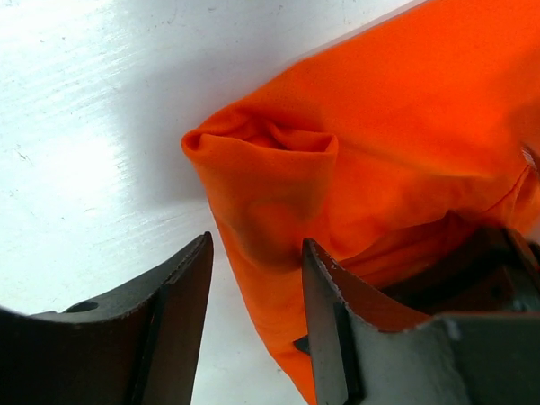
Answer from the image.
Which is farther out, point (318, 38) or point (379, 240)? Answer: point (379, 240)
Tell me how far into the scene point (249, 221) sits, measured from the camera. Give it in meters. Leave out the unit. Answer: 0.151
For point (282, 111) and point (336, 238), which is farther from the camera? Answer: point (336, 238)
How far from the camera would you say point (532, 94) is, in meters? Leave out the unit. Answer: 0.180
